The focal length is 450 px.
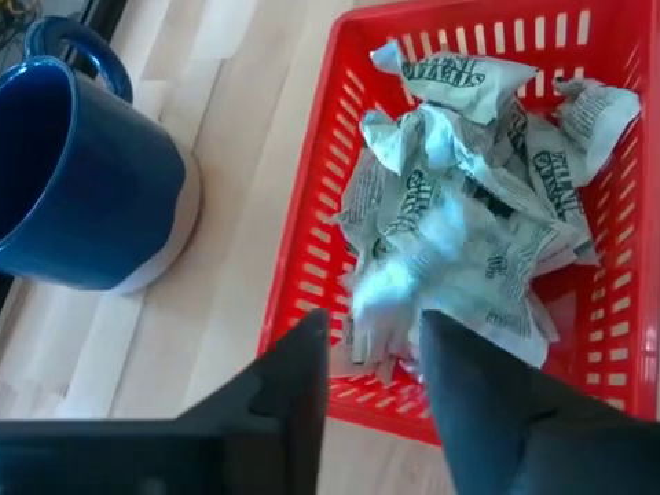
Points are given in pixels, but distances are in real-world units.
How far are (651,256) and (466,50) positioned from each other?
0.106m

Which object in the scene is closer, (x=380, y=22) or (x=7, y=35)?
(x=380, y=22)

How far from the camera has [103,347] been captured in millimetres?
262

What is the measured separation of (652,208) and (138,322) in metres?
0.247

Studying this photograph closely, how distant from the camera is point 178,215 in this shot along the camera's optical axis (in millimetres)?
239

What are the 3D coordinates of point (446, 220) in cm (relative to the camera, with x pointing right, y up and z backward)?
(3.8, 0.9, -14.6)

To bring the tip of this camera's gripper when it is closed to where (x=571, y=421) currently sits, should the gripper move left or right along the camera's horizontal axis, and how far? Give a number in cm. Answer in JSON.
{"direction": "right", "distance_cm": 2.0}

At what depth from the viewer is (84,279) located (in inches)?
8.87

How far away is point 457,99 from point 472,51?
0.037m

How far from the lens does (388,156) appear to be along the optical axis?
0.151 meters

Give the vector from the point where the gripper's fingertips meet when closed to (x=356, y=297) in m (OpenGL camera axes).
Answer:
(-0.003, 0.004, -0.038)

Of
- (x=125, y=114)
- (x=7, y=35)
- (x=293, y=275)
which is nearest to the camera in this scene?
(x=293, y=275)

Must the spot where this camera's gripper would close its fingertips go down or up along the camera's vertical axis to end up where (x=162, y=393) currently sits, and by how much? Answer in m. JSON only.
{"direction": "down", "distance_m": 0.057}

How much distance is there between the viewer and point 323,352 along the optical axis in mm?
82

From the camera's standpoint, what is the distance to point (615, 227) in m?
0.137

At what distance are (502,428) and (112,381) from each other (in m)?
0.246

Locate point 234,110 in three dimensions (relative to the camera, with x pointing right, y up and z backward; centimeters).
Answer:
(-5.8, 8.3, -27.3)

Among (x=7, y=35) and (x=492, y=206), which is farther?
(x=7, y=35)

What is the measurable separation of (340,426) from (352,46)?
16.0cm

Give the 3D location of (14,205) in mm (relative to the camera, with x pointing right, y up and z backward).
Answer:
(-176, 23, -248)

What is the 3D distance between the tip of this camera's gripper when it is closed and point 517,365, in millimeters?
40

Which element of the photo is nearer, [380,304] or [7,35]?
[380,304]

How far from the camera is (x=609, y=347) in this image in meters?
0.126

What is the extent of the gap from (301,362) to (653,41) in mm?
135

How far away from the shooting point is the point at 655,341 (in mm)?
107

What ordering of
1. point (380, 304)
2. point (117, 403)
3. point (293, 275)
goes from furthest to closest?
point (117, 403), point (293, 275), point (380, 304)

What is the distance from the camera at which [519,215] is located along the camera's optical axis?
0.146 m
